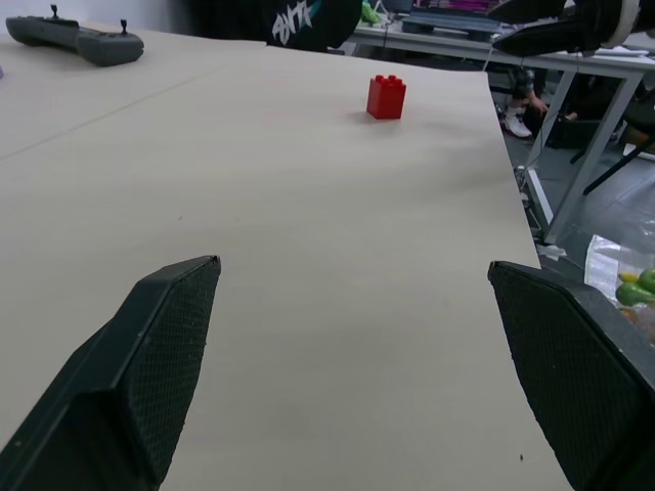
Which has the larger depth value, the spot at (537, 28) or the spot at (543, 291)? spot at (537, 28)
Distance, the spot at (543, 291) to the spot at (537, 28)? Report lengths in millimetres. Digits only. 363
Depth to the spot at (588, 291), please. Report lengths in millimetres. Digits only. 74
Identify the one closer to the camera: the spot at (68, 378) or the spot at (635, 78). spot at (68, 378)
